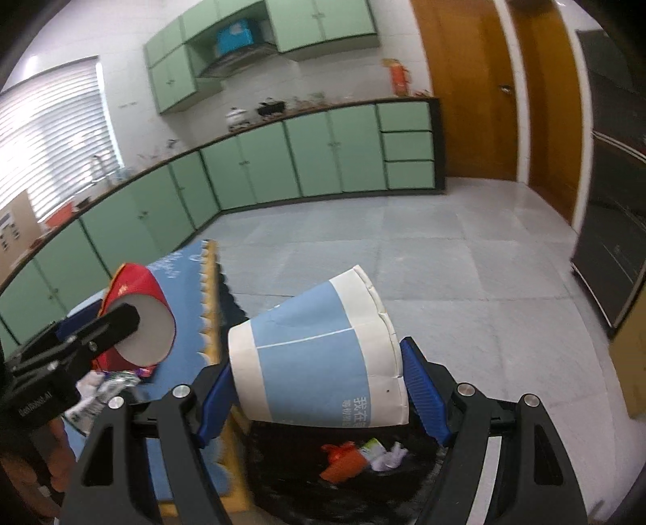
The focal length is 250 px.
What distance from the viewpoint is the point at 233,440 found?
194 millimetres

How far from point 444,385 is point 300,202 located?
2.18m

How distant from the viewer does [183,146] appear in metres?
2.30

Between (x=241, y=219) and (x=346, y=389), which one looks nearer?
(x=346, y=389)

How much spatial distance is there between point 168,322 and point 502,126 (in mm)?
2716

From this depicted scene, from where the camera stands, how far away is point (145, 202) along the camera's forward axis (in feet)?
4.88

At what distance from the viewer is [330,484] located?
34.9cm

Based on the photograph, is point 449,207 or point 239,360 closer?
point 239,360

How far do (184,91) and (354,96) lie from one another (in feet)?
5.55

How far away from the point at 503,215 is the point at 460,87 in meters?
1.29

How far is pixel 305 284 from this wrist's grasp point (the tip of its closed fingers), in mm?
1058

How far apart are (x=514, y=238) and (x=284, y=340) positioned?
153.4 cm

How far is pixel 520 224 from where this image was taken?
122.1cm

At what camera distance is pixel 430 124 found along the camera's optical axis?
55.65 inches

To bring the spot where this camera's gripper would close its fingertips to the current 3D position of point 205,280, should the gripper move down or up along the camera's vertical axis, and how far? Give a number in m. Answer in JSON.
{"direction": "up", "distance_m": 0.028}

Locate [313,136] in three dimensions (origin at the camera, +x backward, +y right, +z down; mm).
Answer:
(-1708, -76, -1075)

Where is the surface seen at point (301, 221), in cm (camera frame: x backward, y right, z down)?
(-180.3, -16.2, -39.9)

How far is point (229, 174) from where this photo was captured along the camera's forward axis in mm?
2090

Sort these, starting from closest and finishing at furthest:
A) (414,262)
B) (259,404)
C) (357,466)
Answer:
(259,404) < (357,466) < (414,262)

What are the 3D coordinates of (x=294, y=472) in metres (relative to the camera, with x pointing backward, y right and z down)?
(-0.361, -0.056, 0.376)

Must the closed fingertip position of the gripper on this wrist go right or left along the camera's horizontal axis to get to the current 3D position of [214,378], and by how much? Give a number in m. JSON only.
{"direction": "left", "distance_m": 0.045}

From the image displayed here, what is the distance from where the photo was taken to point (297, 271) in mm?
1283

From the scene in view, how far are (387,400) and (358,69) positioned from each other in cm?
249.3

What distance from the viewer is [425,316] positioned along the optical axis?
87.4 centimetres

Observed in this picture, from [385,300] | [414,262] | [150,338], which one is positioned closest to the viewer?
[150,338]

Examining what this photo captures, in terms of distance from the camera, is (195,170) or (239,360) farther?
(195,170)

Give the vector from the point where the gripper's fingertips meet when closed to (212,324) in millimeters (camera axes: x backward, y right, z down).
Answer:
(-196, -160, 33)
